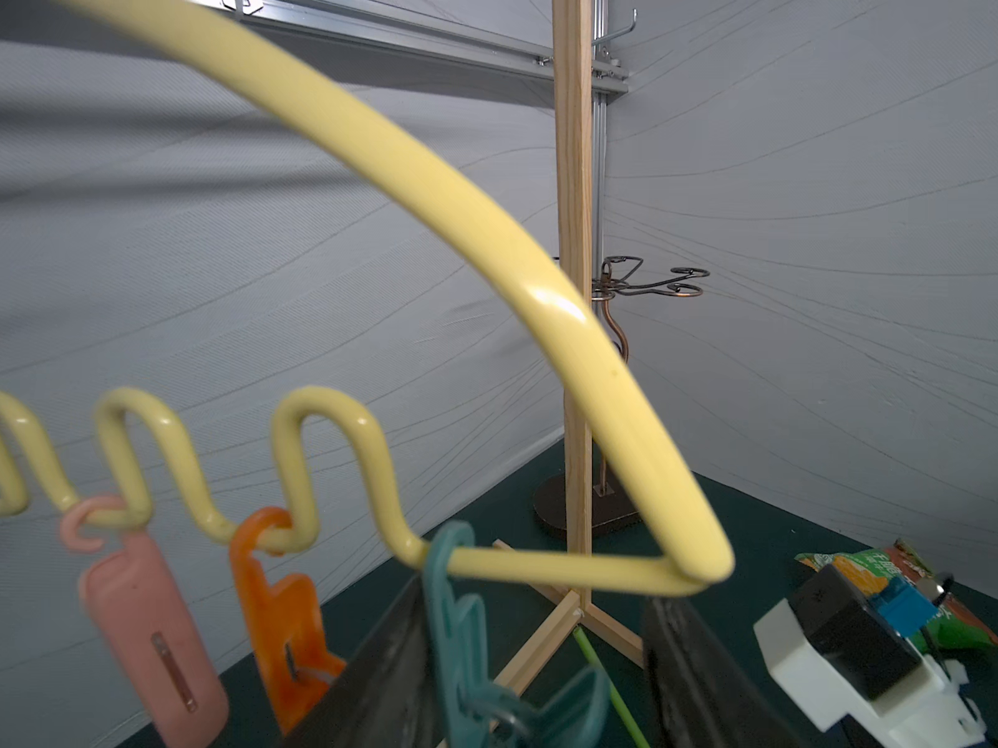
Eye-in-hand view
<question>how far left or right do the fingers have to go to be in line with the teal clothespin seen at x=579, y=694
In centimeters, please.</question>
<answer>right: 0.8cm</answer>
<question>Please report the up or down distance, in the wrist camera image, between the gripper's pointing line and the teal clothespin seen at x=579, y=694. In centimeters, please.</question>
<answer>down: 1.1cm</answer>
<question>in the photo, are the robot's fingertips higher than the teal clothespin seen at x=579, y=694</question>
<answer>yes</answer>
